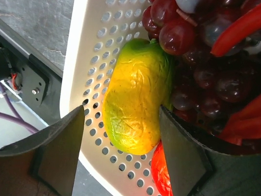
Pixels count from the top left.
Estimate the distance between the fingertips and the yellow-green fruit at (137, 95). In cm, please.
1.8
